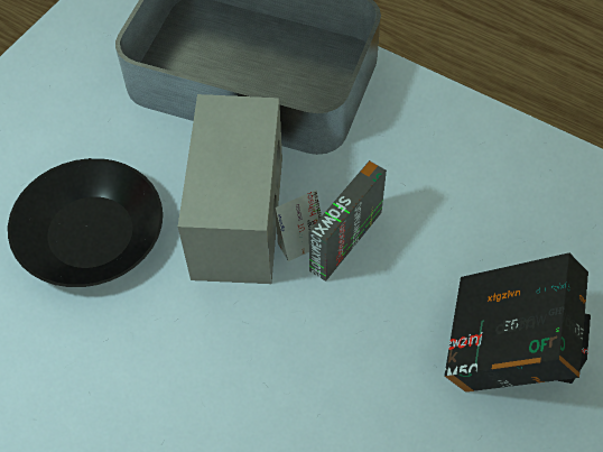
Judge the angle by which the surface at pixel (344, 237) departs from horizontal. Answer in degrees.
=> 90
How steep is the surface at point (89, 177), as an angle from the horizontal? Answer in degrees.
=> 38
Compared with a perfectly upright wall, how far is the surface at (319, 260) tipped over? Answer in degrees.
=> 0
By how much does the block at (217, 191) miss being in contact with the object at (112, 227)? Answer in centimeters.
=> 3.0
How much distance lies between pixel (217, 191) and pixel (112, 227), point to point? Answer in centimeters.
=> 14.5
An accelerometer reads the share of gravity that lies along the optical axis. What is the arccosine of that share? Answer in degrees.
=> 32
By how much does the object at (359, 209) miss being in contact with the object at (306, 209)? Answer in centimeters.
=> 0.4
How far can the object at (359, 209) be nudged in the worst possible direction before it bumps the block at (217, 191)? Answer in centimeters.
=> 3.5
